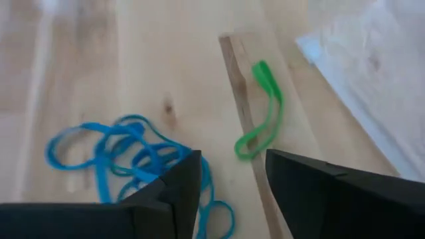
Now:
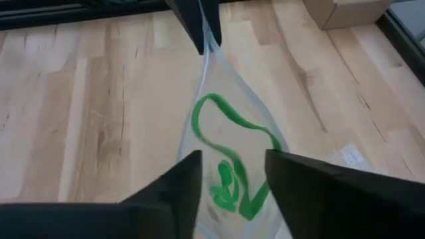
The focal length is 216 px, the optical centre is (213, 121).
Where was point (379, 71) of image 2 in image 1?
out of view
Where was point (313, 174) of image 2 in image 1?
on the gripper
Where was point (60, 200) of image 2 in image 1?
[32, 88]
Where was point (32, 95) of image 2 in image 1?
out of view
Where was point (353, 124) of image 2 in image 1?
out of view
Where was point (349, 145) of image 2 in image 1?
out of view
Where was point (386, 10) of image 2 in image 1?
out of view
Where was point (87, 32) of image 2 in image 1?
out of view
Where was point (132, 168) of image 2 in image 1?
[120, 41]
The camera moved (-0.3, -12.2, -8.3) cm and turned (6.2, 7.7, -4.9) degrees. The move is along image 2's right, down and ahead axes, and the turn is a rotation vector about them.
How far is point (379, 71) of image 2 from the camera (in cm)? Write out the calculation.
Same point in image 1: out of view, so can't triangulate
Estimated depth ≈ 34.5 cm
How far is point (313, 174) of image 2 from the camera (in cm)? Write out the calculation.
Same point in image 1: it moves with the camera, so can't triangulate
Estimated depth ≈ 7.0 cm
